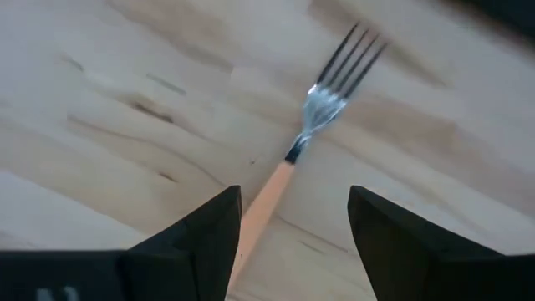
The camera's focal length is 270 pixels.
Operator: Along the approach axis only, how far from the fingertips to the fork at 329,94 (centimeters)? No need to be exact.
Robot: 8 cm
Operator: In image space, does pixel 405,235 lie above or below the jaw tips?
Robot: below
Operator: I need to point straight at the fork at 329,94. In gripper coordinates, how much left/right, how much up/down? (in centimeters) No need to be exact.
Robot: 3 cm to the right, then 3 cm up
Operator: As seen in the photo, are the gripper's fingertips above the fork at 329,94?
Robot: no
